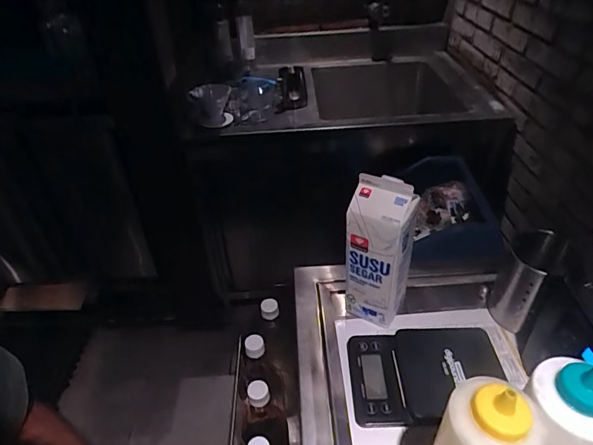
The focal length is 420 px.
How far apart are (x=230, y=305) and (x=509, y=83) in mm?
1308

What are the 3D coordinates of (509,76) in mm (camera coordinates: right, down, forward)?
(665, -454, 1306)

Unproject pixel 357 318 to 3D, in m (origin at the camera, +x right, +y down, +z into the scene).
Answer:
(0.095, 0.147, 0.646)

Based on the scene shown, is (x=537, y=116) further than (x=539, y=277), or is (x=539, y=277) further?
(x=537, y=116)

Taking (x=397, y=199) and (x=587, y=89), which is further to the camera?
(x=587, y=89)

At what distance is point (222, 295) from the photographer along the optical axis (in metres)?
1.749

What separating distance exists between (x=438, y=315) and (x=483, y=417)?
0.353 m

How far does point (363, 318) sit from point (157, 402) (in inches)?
45.16

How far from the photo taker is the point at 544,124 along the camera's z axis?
3.737ft

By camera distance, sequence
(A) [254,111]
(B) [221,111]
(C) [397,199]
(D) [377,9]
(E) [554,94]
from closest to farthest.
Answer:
(C) [397,199] → (E) [554,94] → (B) [221,111] → (A) [254,111] → (D) [377,9]

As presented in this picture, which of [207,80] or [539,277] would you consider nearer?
[539,277]

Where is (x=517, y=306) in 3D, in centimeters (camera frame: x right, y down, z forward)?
(31.2, 11.8, 59.2)

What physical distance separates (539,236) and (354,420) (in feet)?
1.178

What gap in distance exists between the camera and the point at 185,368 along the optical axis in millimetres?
1605

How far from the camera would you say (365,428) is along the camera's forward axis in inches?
20.16

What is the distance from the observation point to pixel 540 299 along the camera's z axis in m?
0.548

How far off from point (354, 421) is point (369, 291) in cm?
17.0

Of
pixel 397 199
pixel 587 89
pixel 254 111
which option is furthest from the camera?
pixel 254 111

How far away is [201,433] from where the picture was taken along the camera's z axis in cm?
139.0

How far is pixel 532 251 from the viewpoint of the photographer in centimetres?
59.5

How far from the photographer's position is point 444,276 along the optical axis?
72.3 cm

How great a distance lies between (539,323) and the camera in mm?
539

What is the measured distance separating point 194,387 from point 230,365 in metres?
0.149
